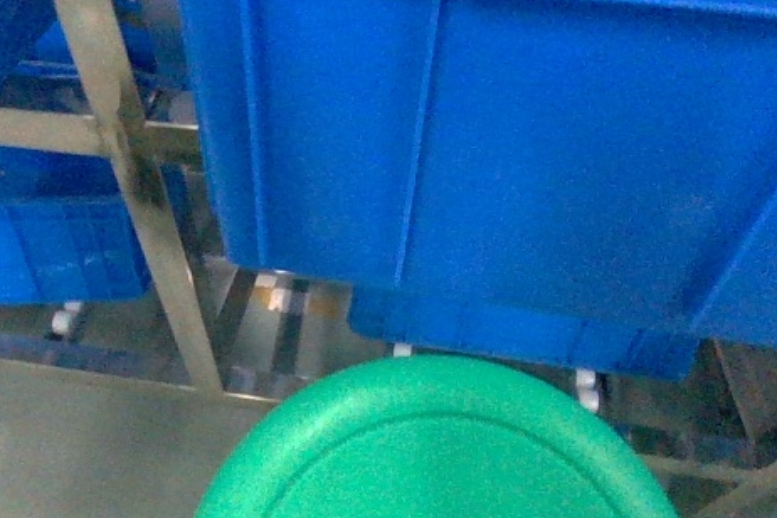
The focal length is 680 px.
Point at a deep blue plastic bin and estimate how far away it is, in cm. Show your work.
Position in the image: (466, 327)
Edges: (351, 309), (693, 360)
Size in pixels = sqrt((693 - 351)^2 + (360 - 309)^2) = 346 px
True size ≈ 41.4 cm
Depth = focal length * true size / size in pixels = 680 * 41.4 / 346 = 81.4 cm
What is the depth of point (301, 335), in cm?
116.4
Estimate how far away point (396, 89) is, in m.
0.249
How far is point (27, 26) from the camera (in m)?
0.488
